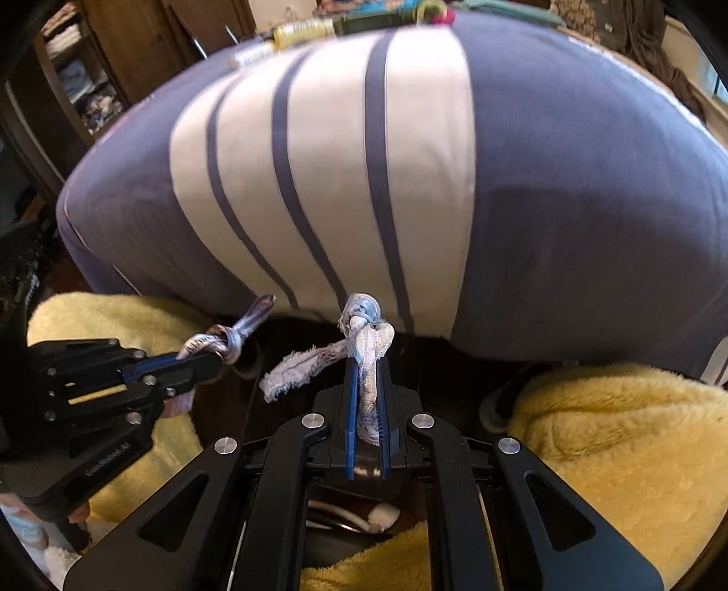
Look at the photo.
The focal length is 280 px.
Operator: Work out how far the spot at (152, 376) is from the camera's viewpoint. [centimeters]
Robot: 11.0
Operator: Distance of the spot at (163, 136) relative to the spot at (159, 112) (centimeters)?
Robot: 8.8
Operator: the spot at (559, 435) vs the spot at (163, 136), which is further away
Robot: spot at (559, 435)
